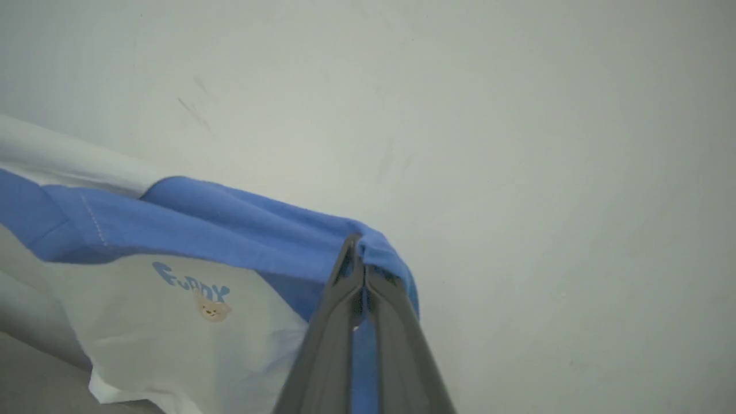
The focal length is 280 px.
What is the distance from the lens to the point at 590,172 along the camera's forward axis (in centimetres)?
19.3

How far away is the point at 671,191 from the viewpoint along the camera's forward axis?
0.638ft

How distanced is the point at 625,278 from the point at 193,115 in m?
0.372

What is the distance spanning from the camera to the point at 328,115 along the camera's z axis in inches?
7.93

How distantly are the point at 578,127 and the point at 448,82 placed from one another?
90 millimetres

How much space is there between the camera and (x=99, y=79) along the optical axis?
0.211m

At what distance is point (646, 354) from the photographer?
0.267 meters

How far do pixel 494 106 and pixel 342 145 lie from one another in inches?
4.19

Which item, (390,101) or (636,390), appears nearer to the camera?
(390,101)

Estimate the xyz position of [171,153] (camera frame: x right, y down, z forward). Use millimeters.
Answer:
(-161, -44, 234)

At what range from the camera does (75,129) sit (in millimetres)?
236

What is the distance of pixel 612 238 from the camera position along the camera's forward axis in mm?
214

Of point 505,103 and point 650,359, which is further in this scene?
point 650,359

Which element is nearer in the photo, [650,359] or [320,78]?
[320,78]

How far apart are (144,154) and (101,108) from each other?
47 millimetres

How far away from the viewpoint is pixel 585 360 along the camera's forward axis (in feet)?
0.926

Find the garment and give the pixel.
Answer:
(173, 351)

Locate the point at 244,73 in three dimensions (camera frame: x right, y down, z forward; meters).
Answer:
(-0.084, -0.092, 0.196)
